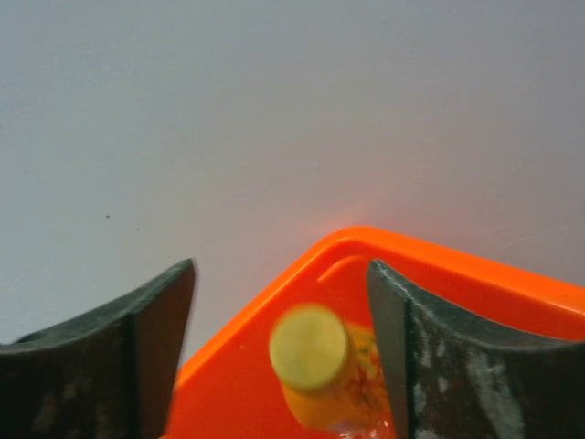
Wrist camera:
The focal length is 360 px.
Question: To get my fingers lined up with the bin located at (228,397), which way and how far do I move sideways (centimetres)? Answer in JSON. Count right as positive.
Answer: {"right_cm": -5.1}

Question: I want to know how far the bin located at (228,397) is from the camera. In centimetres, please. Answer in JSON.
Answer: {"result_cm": 30.5}

